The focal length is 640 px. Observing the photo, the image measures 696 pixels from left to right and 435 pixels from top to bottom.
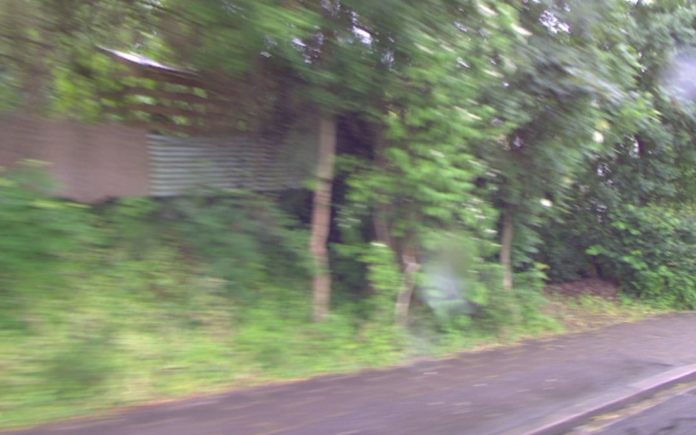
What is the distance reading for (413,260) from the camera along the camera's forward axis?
817cm

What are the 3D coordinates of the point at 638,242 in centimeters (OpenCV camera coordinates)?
(616, 51, 1347)

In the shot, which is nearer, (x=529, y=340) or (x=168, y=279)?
(x=168, y=279)

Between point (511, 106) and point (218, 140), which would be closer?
point (511, 106)

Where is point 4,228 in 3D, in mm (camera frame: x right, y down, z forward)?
(-2932, 99, 5575)

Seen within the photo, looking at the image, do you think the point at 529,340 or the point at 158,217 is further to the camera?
the point at 158,217

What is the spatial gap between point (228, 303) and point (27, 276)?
2072 mm

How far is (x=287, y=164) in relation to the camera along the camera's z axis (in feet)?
36.4

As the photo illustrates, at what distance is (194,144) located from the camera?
9.75 m

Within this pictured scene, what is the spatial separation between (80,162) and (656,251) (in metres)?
11.7

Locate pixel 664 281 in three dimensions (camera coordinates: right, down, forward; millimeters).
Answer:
(6629, 1283, 13254)

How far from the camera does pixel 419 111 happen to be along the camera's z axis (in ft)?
23.1

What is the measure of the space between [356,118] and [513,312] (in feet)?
16.1

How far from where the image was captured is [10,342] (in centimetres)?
572

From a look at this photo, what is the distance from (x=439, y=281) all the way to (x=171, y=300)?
3175mm

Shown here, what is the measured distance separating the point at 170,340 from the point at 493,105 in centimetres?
466

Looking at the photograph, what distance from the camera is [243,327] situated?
23.2ft

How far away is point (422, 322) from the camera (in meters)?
7.88

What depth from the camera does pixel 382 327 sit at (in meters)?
7.41

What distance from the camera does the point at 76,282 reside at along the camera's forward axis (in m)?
7.14

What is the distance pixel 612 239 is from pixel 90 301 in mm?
10873

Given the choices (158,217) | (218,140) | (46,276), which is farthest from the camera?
(218,140)

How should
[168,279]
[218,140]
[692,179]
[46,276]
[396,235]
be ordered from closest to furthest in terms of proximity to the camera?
[46,276]
[168,279]
[396,235]
[218,140]
[692,179]
